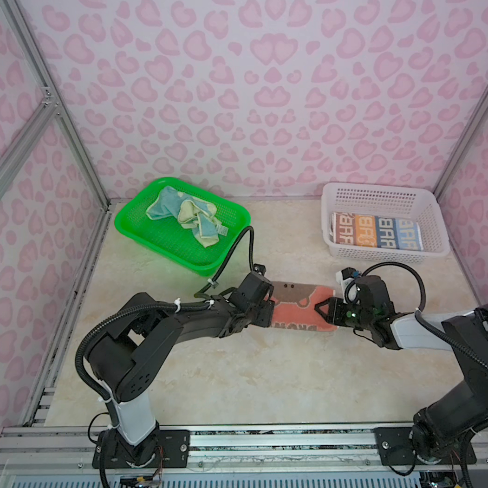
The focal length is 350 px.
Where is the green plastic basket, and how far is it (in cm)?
(190, 223), 111.8 cm
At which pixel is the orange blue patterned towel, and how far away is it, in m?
(356, 230), 1.094 m
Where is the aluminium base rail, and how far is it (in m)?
(316, 458), 0.738 m
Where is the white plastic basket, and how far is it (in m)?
(385, 222), 1.101 m
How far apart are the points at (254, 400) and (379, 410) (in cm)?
29.1
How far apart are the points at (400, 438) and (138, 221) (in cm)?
92.4
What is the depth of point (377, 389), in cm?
83.1
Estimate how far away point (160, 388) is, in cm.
83.4
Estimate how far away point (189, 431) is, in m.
0.786
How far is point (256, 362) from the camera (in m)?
0.872
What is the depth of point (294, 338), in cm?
91.1
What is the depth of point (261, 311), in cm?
86.0
